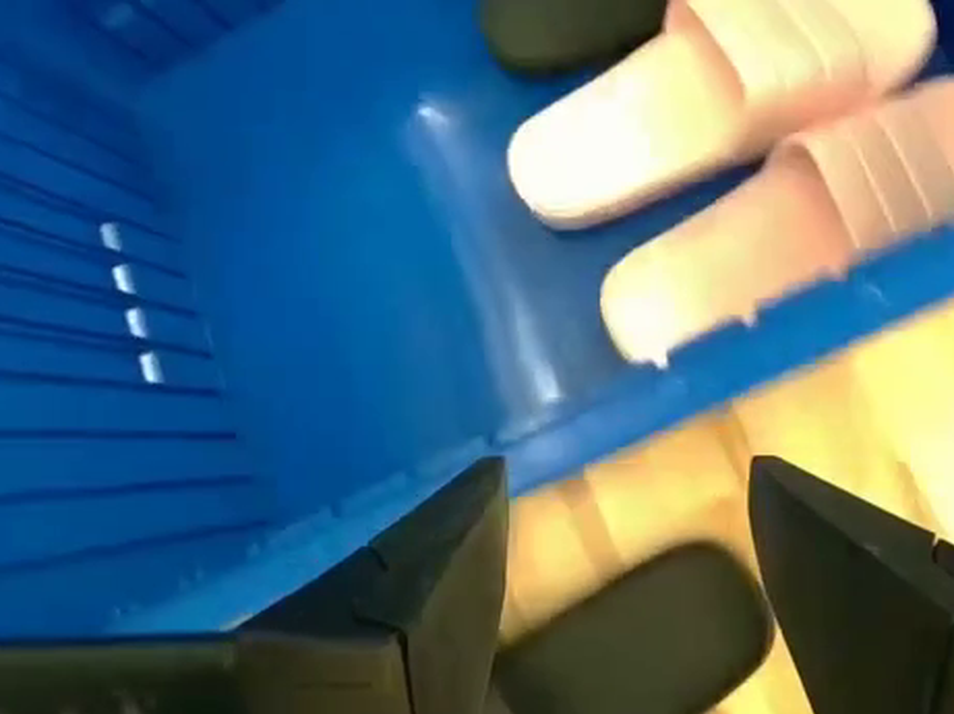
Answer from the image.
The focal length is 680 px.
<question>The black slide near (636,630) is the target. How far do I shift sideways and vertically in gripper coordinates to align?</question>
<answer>Move 0.02 metres to the right and 0.22 metres down.</answer>
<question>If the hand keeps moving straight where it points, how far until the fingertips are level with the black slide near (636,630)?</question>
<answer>Something like 0.21 metres.</answer>
